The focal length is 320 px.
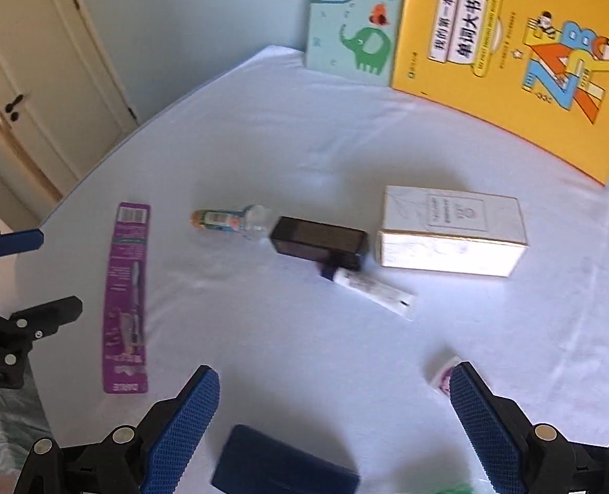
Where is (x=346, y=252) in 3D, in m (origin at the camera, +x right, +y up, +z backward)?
(0.031, -0.004, -0.239)

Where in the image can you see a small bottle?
(226, 219)

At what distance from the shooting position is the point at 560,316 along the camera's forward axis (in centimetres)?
19.3

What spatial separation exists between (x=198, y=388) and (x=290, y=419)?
0.129m

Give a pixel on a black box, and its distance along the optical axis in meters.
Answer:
[320,243], 0.247 meters

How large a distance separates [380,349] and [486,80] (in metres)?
0.354

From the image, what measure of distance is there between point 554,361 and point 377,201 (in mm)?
212

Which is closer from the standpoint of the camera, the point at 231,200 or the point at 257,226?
the point at 257,226

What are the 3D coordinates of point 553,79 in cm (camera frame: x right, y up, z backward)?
(28.2, 21.2, -25.1)

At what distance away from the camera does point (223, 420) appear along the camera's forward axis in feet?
0.669

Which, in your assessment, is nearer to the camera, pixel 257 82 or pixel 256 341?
pixel 256 341

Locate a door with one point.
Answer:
(44, 65)

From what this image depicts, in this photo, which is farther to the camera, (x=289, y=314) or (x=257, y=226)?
(x=257, y=226)

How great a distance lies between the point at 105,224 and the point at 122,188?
6.7 centimetres

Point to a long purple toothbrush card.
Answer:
(127, 299)

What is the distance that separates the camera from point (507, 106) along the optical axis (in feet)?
1.028

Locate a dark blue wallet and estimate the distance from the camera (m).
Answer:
(286, 481), 0.156 m

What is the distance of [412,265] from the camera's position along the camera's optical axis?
239mm

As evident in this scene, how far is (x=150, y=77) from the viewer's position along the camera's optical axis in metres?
1.271

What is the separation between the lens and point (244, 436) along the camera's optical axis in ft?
0.584

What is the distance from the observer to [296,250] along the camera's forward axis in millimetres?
263

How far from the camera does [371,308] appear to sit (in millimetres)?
234

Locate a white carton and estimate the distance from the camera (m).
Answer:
(452, 239), 0.203 m
